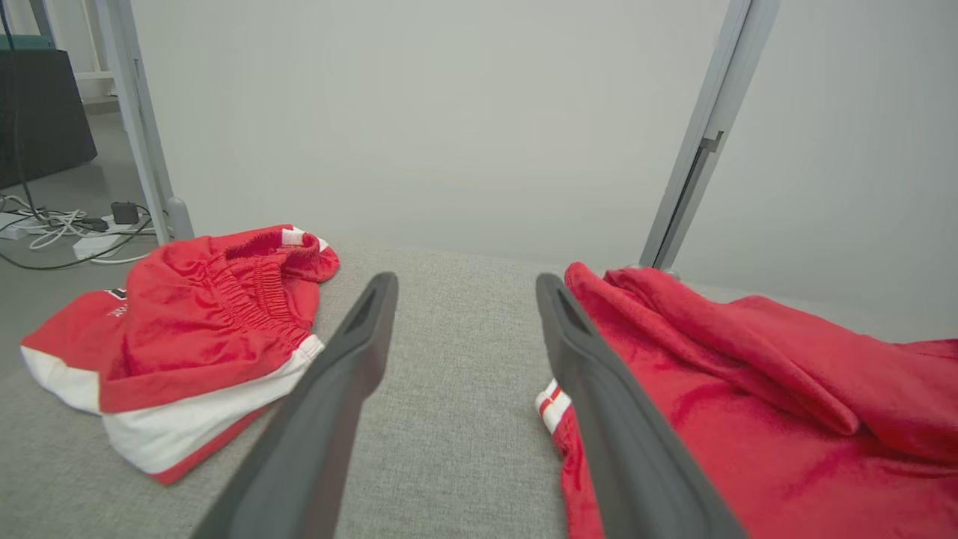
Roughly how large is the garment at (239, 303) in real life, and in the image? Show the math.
Real span: about 19.7 cm
Opposite edges: (94, 413), (323, 241)
Span in pixels = sqrt((323 - 94)^2 + (413 - 241)^2) = 286 px
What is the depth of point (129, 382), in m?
0.165
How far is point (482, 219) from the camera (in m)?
0.703
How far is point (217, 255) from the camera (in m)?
0.264
